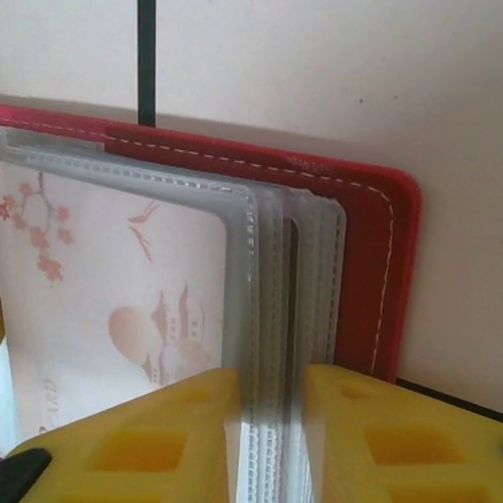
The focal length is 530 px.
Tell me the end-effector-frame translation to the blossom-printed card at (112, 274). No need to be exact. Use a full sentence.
For the jaws to reach the blossom-printed card at (112, 274), they need to travel 0.03 meters left, 0.02 meters up and 0.01 meters forward.
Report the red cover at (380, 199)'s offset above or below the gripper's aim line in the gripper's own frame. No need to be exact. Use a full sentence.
Seen from the wrist camera, the red cover at (380, 199) sits off the gripper axis vertically, at 0.04 meters up.
